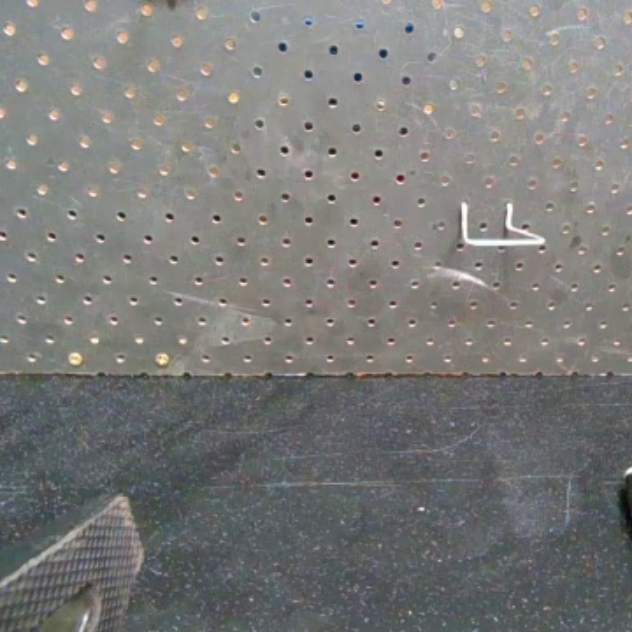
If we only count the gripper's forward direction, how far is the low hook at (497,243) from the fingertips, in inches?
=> 10.2 in
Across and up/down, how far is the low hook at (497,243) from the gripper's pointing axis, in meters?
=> 0.052 m right and 0.037 m down
